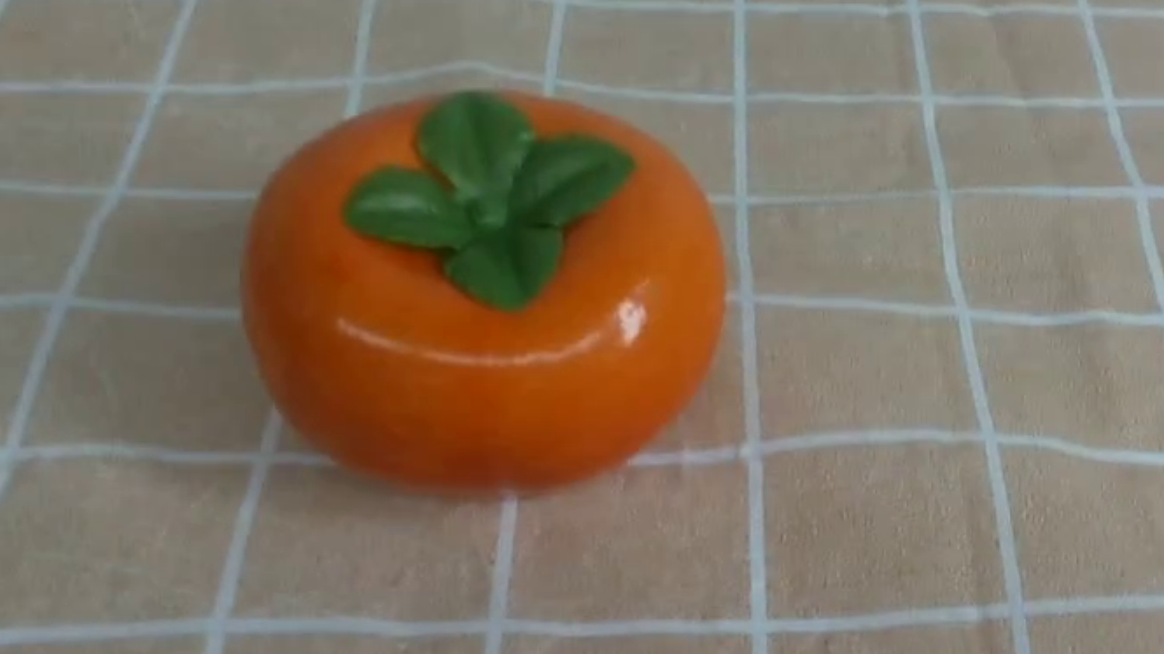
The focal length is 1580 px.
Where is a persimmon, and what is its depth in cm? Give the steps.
Pixel: (487, 249)
Opposite edges: (242, 292), (725, 292)
Apparent size = 725 - 242 = 483 px
True size ≈ 8.6 cm
Depth = focal length · true size / apparent size = 1580 · 8.6 / 483 = 28.1 cm
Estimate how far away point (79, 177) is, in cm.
36.9
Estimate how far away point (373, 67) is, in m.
0.403
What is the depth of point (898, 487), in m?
0.317
